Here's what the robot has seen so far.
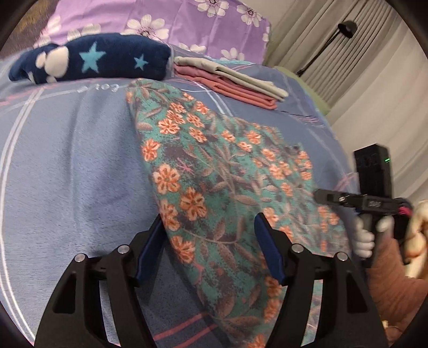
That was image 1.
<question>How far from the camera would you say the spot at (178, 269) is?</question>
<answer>9.2 centimetres</answer>
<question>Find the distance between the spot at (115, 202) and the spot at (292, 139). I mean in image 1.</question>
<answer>31.8 centimetres</answer>
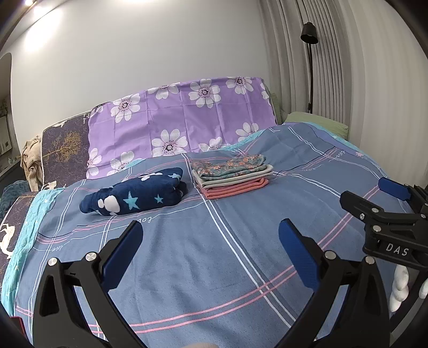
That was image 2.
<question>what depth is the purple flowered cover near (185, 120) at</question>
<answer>106.7 centimetres</answer>
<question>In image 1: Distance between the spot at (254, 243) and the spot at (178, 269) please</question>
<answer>5.5 centimetres</answer>
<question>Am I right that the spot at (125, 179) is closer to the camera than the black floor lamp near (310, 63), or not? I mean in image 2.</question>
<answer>yes</answer>
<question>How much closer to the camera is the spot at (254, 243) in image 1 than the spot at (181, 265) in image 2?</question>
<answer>17.1 centimetres</answer>
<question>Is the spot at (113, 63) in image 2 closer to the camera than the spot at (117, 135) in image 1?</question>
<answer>no</answer>
